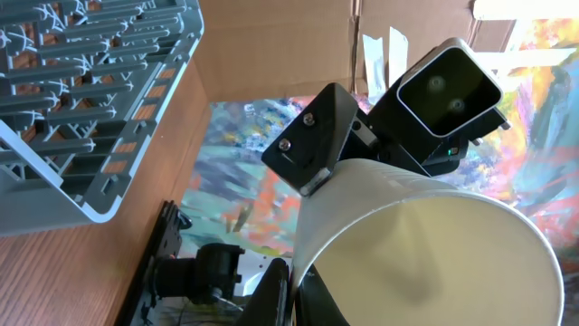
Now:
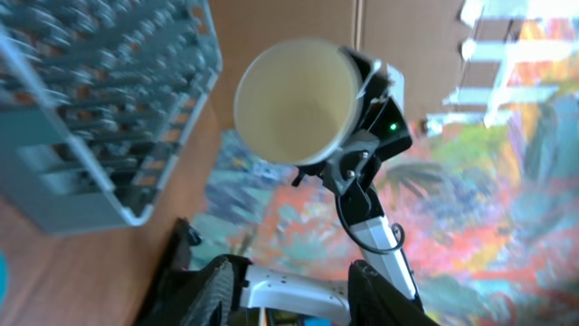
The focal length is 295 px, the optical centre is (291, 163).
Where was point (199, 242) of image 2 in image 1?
[189, 225]
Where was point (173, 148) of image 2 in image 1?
[147, 126]
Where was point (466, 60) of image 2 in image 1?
[477, 18]
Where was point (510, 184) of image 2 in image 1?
[514, 154]
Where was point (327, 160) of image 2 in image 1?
moved
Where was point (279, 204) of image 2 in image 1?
[274, 179]
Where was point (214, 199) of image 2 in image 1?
[207, 176]
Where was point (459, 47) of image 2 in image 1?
[470, 4]
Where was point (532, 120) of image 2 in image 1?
[543, 86]
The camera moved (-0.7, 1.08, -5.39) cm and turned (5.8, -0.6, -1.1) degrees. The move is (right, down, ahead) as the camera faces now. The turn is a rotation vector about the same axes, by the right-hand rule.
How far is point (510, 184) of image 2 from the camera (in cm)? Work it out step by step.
Same point in image 1: (514, 154)
Lens distortion: small
With the camera's turn undone = (514, 154) rotated by (-5.8, 0.6, 1.1) degrees = (519, 188)
Parallax in x = 519 - 510 = 9 px, too small to triangulate
Depth ≈ 108.2 cm
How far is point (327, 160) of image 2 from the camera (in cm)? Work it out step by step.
Same point in image 1: it moved, so can't triangulate
Depth ≈ 29.3 cm
